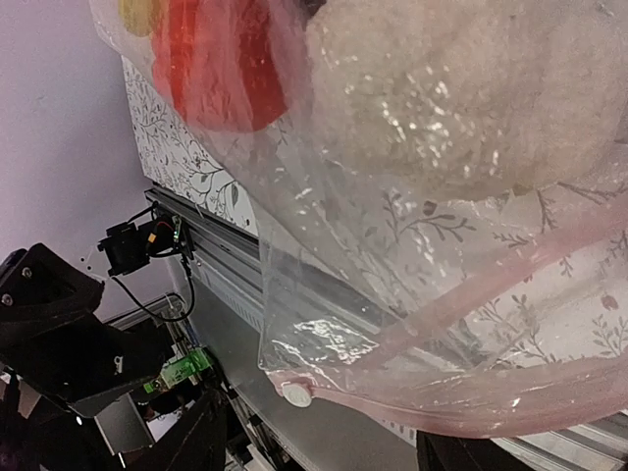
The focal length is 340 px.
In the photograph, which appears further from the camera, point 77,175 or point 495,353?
point 77,175

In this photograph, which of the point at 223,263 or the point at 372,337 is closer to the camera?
the point at 372,337

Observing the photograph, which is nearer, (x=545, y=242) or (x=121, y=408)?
(x=545, y=242)

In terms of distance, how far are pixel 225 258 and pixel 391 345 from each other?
0.916 feet

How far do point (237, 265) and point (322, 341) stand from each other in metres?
0.16

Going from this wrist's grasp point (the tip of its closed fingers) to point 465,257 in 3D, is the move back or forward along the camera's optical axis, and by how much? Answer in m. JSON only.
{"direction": "forward", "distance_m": 0.069}

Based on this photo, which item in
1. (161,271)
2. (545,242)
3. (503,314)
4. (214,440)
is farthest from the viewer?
(161,271)

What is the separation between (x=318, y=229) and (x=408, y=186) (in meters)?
0.09

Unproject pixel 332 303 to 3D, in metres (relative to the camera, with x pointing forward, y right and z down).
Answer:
(0.274, 0.014, 0.058)

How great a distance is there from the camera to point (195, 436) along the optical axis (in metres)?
0.07

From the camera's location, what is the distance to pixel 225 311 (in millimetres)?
541

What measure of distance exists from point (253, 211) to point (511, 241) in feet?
0.78

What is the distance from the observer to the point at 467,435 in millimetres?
63

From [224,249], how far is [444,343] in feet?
1.04

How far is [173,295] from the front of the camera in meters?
0.85

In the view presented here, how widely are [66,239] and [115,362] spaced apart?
677 mm

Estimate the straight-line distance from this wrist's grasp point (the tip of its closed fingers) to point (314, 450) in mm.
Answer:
518

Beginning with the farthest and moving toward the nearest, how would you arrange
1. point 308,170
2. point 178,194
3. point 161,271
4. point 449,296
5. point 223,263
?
point 161,271 → point 178,194 → point 223,263 → point 308,170 → point 449,296

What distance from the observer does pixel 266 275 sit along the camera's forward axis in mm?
353

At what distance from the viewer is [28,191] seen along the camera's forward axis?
22.08 inches

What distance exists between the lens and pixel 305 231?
26.3cm

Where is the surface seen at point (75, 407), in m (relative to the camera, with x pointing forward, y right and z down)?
(0.150, -0.148, 0.107)

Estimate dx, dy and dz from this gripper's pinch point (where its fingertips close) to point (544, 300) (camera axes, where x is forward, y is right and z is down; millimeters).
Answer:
(39, 108, -20)

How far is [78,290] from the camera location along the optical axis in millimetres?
133

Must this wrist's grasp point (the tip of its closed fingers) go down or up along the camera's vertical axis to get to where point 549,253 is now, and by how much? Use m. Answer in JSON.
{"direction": "up", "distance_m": 0.043}

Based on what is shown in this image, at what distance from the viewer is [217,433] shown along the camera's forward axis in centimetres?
8.4

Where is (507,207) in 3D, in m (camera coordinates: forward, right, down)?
(0.134, 0.087, -0.012)
